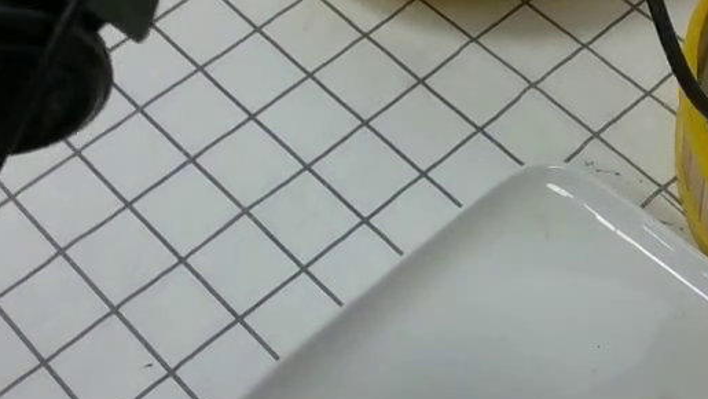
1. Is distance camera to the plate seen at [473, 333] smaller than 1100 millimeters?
yes
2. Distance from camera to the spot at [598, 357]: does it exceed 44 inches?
no
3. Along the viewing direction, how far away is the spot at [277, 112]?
~69.9 centimeters
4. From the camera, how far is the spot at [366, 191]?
~65.8 centimeters
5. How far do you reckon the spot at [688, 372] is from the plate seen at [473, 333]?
~10.4 centimeters
